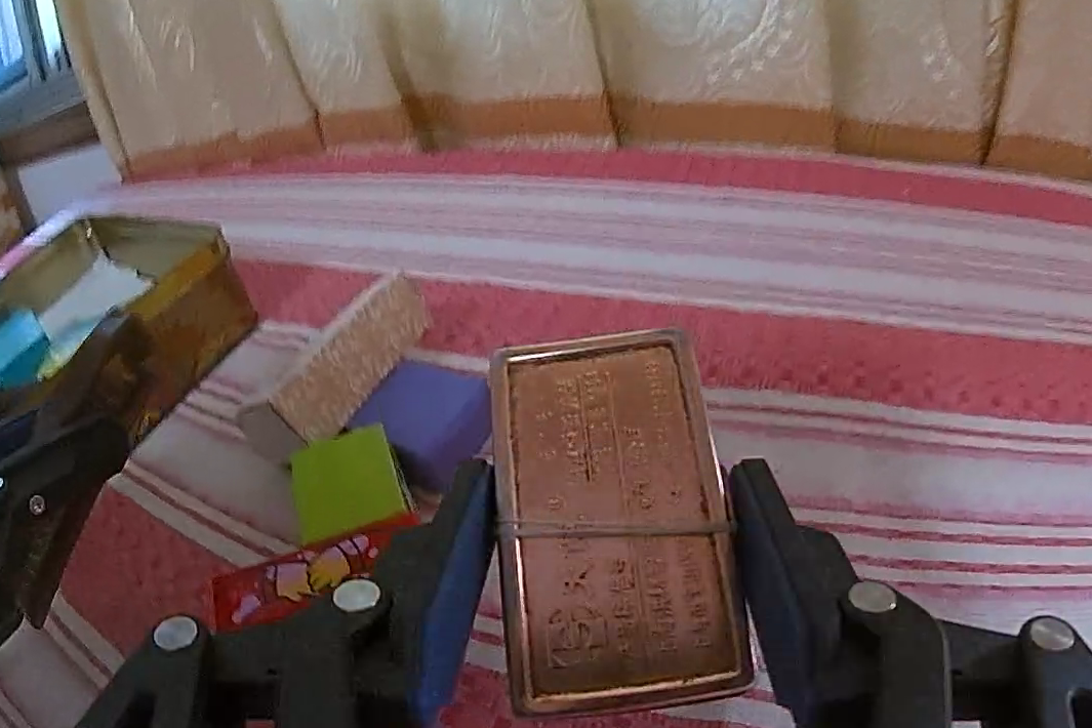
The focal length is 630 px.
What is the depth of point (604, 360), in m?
0.127
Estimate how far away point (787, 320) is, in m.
0.255
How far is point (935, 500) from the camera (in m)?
0.173
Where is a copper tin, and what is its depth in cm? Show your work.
Position in the image: (618, 530)
Edge pixels: (500, 538), (725, 509)
Span in pixels = sqrt((725 - 500)**2 + (538 - 509)**2) = 227 px
Physical span ~ 4.0 cm
Distance = focal length * physical span / span in pixels = 630 * 4.0 / 227 = 11.1 cm
